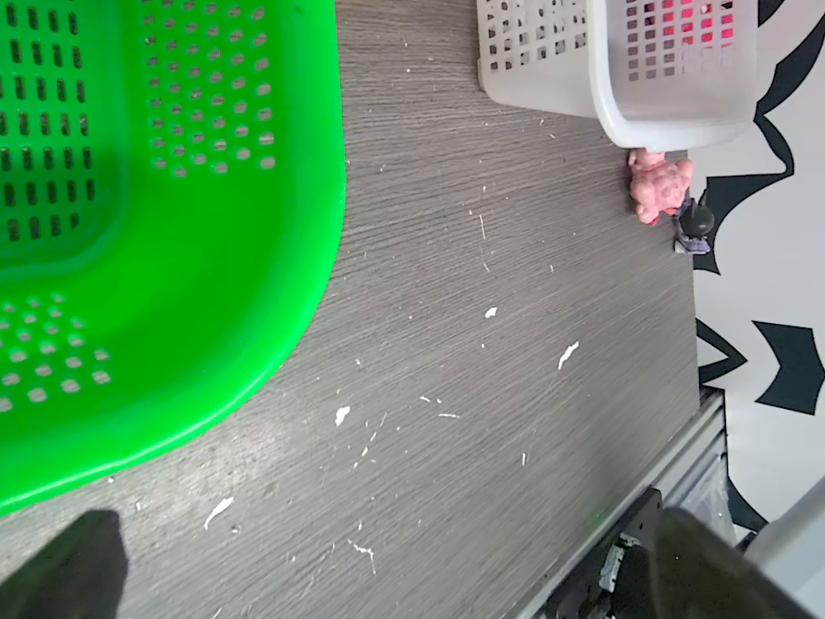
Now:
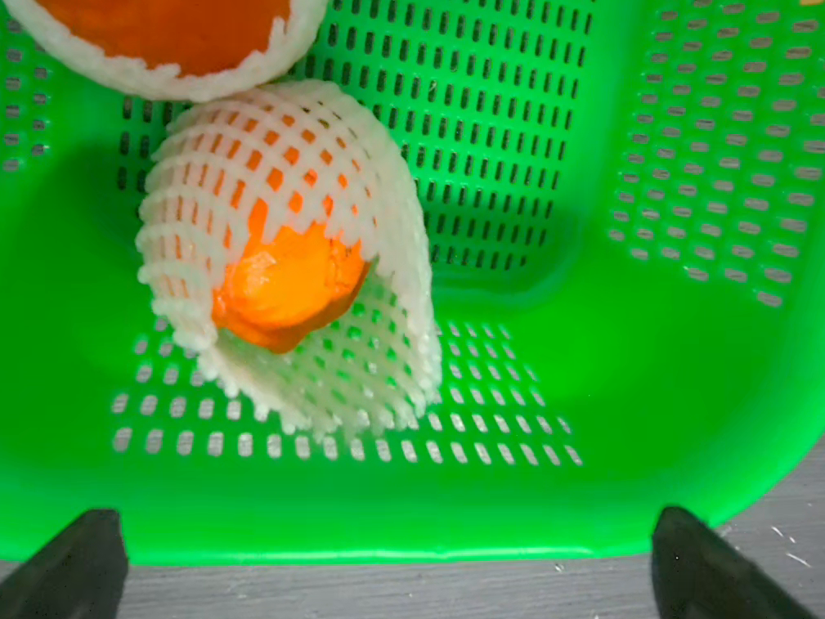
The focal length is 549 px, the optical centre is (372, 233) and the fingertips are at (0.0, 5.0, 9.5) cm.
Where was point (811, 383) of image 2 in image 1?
[303, 223]
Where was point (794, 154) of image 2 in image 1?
[248, 28]
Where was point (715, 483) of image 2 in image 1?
[249, 343]
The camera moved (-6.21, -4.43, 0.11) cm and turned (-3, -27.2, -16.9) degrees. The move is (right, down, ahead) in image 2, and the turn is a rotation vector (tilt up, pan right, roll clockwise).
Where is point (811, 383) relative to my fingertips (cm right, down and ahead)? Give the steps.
Match in image 1: (303, 223)
Lens distortion: small
With the camera's turn undone = (303, 223) rotated by (3, 27.2, 16.9) degrees = (579, 212)
Disparity in x = 579 - 811 = -232 px
Pixels from centre = 579 - 372 = 207 px
Depth = (focal length * move right - pixels from centre * move ahead) / disparity = (549 * (-6.21) - 207 * 0.11) / (-232) = (-3409.29 - 22.77) / (-232) = -3432.06 / (-232) = 14.8 cm
Right of the camera ~ 11.8 cm
Down from the camera ~ 3.8 cm
Offset = (right, down, depth) - fingertips = (11.8, 3.8, 14.8) - (0.0, 5.0, 9.5) = (11.8, -1.2, 5.3) cm
Would closing now pinch that exact spot? no
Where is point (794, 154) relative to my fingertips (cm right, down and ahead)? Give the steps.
Match in image 1: (248, 28)
Lens distortion: small
With the camera's turn undone = (248, 28) rotated by (3, 27.2, 16.9) degrees = (585, -2)
Disparity in x = 585 - 794 = -209 px
Pixels from centre = 585 - 372 = 213 px
Depth = (focal length * move right - pixels from centre * move ahead) / disparity = (549 * (-6.21) - 213 * 0.11) / (-209) = (-3409.29 - 23.43) / (-209) = -3432.72 / (-209) = 16.4 cm
Right of the camera ~ 12.6 cm
Down from the camera ~ -2.2 cm
Offset = (right, down, depth) - fingertips = (12.6, -2.2, 16.4) - (0.0, 5.0, 9.5) = (12.6, -7.2, 6.9) cm
Would closing now pinch that exact spot? no
